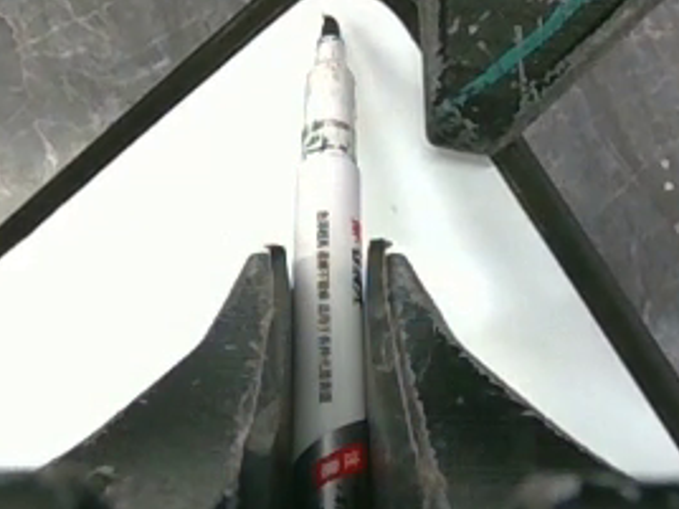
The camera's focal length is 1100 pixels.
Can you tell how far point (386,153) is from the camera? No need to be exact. 20 cm
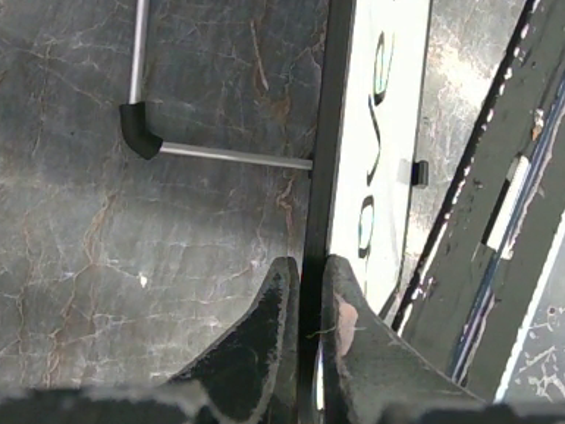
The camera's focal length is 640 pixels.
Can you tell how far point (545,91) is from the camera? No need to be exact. 44 cm
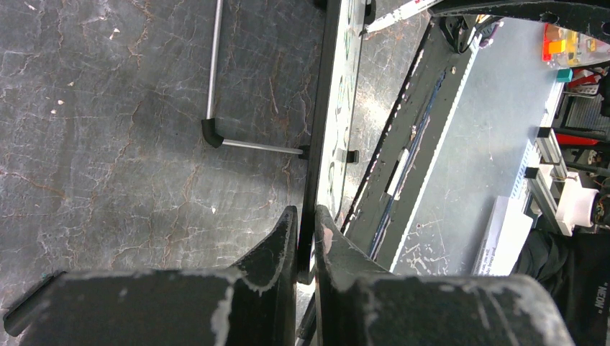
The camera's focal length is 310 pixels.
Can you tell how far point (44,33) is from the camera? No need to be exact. 19 cm
